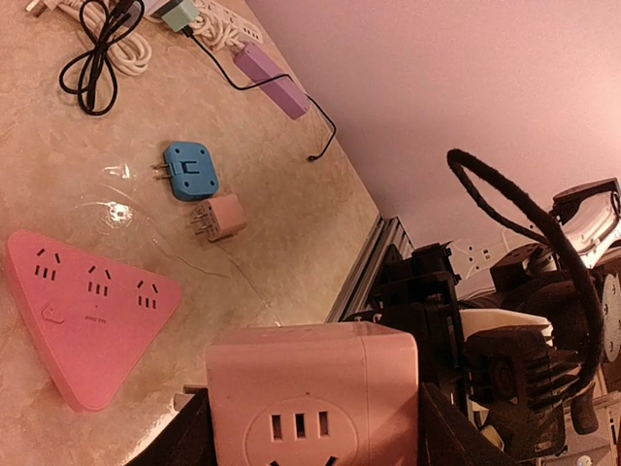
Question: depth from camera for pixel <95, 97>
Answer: 28.6 centimeters.

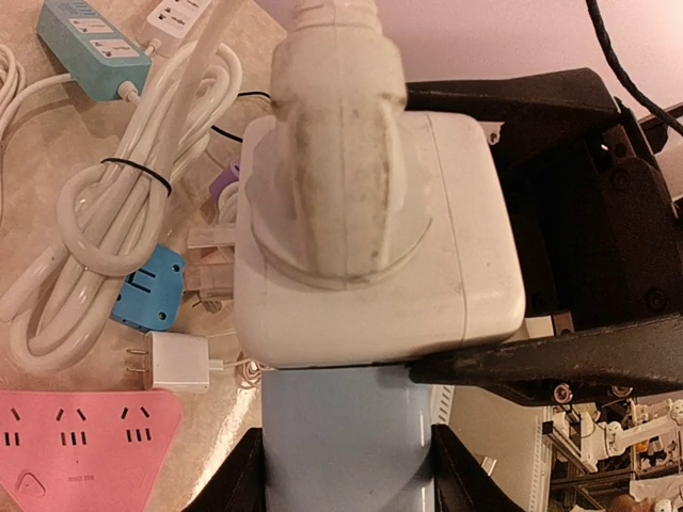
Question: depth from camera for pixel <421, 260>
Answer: 6.7 centimeters.

